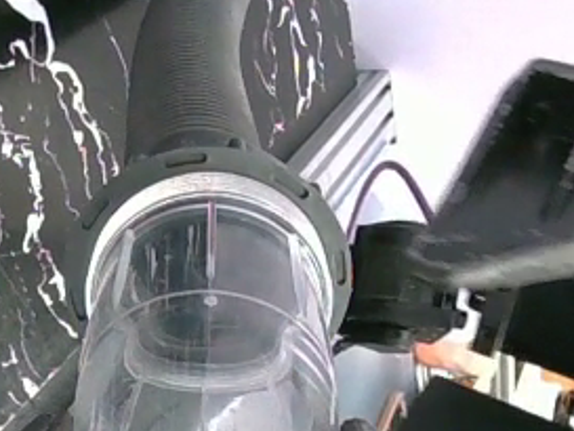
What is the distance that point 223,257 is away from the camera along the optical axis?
157mm

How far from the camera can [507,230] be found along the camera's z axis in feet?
0.64

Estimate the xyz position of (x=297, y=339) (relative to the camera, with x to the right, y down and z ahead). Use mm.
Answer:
(2, 22, 145)

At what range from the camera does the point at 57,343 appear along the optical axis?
0.43 meters

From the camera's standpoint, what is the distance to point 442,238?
0.621 ft

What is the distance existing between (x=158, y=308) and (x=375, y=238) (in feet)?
1.44

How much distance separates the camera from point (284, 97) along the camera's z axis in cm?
66.6

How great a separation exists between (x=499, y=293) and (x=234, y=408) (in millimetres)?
175

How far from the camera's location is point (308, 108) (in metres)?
0.71

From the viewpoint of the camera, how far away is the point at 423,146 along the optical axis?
2.958 feet

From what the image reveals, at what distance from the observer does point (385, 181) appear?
882mm

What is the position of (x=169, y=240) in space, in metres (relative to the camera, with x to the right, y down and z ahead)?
(-0.023, 0.005, 0.161)

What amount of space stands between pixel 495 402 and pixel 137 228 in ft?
0.52

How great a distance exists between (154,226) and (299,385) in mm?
51

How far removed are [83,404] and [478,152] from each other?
125 millimetres

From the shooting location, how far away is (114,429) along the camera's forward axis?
119 millimetres

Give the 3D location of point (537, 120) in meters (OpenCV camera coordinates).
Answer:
(0.066, -0.024, 0.228)
